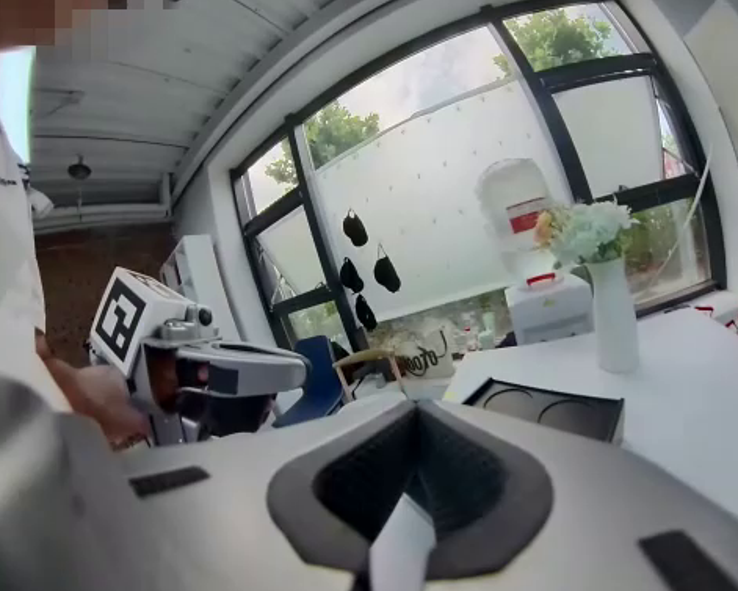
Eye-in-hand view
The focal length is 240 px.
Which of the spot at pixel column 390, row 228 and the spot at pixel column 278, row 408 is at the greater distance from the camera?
spot at pixel column 278, row 408

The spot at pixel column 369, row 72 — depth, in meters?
1.33

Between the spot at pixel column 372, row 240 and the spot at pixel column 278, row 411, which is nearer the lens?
spot at pixel column 372, row 240

